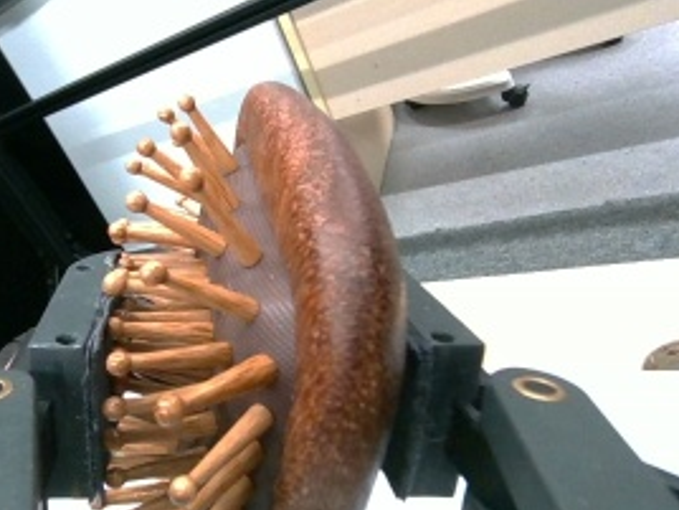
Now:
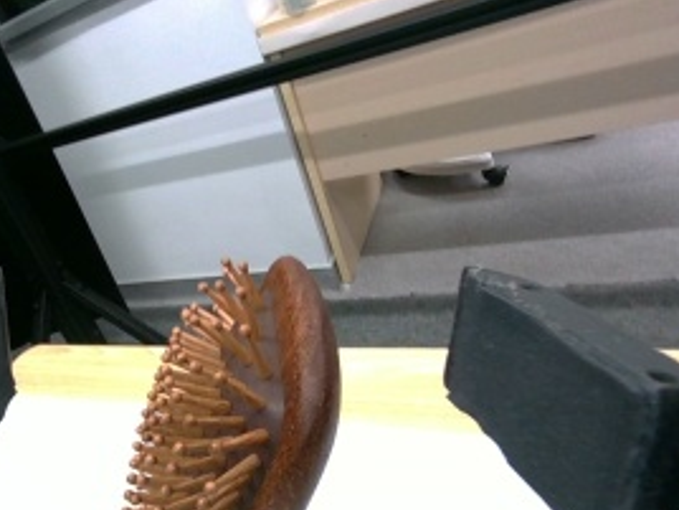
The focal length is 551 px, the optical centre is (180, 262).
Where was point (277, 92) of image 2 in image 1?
[277, 28]
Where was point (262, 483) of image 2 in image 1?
moved
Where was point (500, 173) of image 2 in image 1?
[521, 93]
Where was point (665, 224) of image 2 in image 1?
out of view
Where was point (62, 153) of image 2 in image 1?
[55, 121]
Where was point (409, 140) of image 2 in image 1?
[423, 65]
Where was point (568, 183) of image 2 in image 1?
[596, 95]
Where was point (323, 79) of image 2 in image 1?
[325, 9]
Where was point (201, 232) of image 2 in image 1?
hidden
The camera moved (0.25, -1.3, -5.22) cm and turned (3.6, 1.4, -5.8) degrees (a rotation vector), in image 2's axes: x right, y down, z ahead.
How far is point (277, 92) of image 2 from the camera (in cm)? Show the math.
Match in image 1: (277, 28)
Lens distortion: small
With the camera's turn undone = (277, 28) rotated by (-3.6, -1.4, 5.8) degrees = (282, 79)
Shift in y = 79 - 92 = -13 px
Pixels from centre = 79 - 262 = -183 px
Depth = (focal length × move down - pixels from centre × move ahead) / shift = (551 × (-1.3) - (-183) × (-5.22)) / (-13) = (-716.3 - 955.26) / (-13) = -1671.56 / (-13) = 128.6 cm
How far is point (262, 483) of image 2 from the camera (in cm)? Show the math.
Match in image 1: it moved, so can't triangulate
Depth by eye ≈ 12.2 cm
